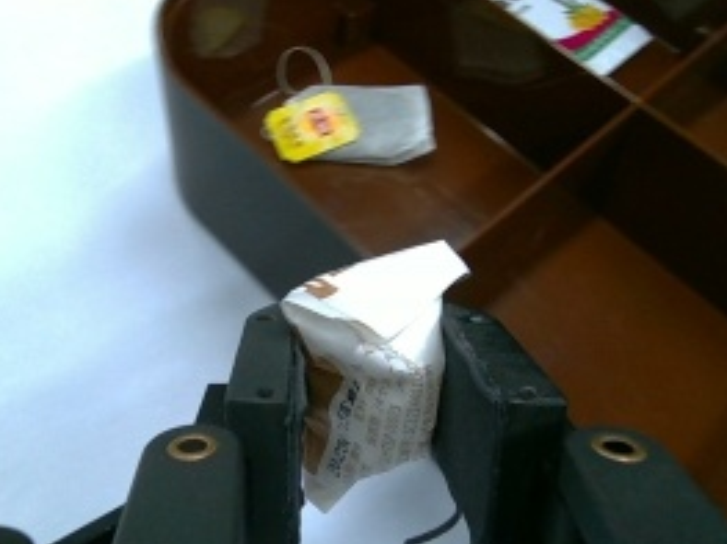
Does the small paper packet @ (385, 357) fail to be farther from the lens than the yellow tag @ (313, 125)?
Yes.
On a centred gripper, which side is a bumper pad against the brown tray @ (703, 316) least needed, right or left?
Left.
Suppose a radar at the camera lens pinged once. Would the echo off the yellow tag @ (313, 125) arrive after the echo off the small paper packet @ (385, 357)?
Yes.
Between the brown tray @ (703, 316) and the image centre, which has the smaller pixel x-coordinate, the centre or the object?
The centre.
